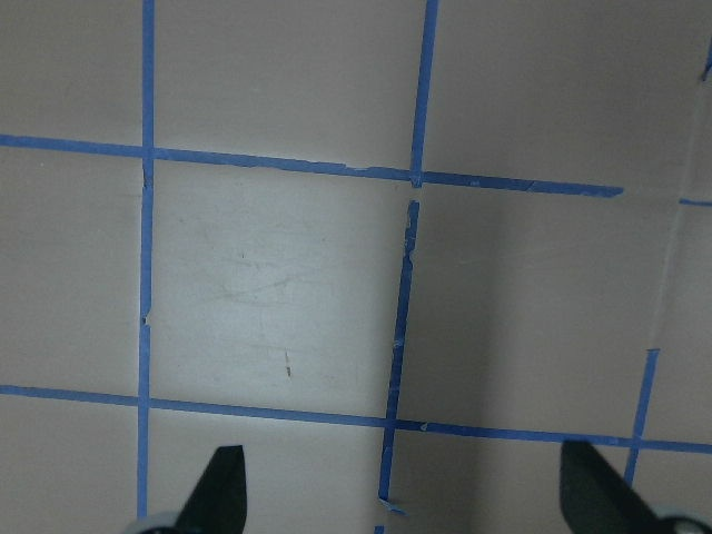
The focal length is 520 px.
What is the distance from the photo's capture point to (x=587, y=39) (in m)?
0.435

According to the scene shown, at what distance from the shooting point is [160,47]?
44.0cm

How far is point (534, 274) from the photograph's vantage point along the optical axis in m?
0.474

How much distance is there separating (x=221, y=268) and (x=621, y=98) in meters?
0.383

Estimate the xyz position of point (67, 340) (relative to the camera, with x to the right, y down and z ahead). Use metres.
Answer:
(-0.277, 0.068, 0.490)

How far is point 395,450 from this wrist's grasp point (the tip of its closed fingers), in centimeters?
36.8

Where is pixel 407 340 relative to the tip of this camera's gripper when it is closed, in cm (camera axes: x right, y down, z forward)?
(3.3, 1.0, 32.6)

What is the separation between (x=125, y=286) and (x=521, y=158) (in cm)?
37.8

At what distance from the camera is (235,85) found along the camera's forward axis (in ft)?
1.461

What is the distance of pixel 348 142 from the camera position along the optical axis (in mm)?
453

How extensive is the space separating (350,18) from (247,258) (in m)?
0.226

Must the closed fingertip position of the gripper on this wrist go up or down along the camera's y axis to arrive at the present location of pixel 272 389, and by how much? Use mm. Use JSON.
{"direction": "down", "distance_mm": 59}

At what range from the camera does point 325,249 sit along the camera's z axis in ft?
1.546

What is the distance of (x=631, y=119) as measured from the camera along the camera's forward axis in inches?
17.62

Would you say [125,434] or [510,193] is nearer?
[510,193]

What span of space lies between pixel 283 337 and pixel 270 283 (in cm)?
5.4

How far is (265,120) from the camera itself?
451mm

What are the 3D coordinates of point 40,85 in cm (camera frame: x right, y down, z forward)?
(-27.7, -16.0, 44.7)

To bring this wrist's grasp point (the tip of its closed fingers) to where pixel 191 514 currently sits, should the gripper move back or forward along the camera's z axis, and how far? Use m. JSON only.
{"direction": "back", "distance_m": 0.048}

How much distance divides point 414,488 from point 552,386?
0.170 m

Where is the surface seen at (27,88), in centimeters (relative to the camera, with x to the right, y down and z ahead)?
(-28.9, -15.7, 44.7)

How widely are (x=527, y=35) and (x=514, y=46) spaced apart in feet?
0.046

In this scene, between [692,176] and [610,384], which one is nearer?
[692,176]

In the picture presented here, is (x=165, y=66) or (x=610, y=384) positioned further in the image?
(x=610, y=384)

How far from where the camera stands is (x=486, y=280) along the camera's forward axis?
475 millimetres
